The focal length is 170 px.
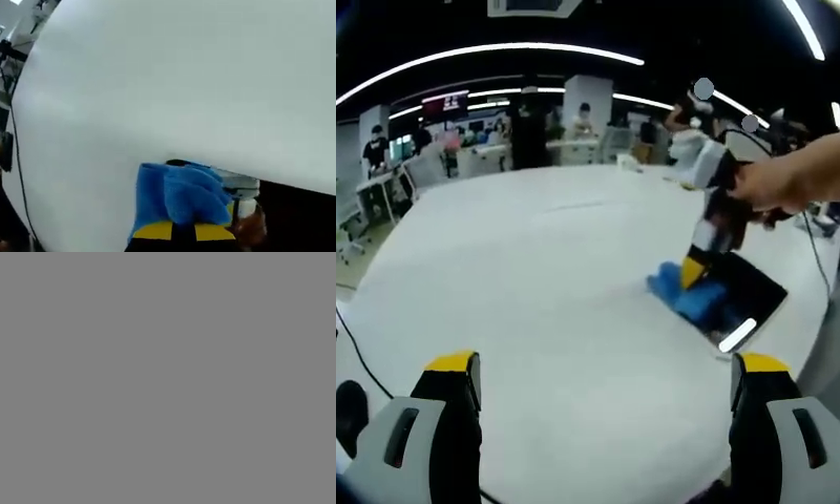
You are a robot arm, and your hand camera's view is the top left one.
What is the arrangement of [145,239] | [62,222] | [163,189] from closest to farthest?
[145,239], [163,189], [62,222]

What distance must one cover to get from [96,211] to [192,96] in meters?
0.158

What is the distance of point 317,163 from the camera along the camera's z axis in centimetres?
9.8

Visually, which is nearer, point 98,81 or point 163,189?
point 163,189

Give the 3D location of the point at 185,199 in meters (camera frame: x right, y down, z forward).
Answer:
(0.011, 0.044, 0.097)

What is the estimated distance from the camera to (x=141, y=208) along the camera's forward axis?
0.367 feet

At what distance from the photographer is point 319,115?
105 mm

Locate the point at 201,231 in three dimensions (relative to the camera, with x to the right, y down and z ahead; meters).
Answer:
(0.019, 0.061, 0.084)

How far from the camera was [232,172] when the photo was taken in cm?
11.8

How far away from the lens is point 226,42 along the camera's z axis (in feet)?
0.486

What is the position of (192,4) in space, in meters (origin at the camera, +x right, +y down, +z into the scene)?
(0.028, -0.154, 0.174)

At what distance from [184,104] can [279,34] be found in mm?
128

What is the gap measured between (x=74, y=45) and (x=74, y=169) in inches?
8.40

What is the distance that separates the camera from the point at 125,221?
147 millimetres

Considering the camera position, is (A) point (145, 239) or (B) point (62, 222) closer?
(A) point (145, 239)

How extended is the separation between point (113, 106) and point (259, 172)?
0.511 ft

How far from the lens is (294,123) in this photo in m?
0.113

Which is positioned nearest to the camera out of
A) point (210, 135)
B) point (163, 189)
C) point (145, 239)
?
point (145, 239)

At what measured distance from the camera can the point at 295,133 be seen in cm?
11.1

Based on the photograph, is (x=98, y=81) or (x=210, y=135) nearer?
(x=210, y=135)

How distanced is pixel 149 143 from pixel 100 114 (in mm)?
72

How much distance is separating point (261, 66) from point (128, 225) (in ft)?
0.648

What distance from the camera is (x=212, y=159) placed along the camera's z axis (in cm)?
13.1
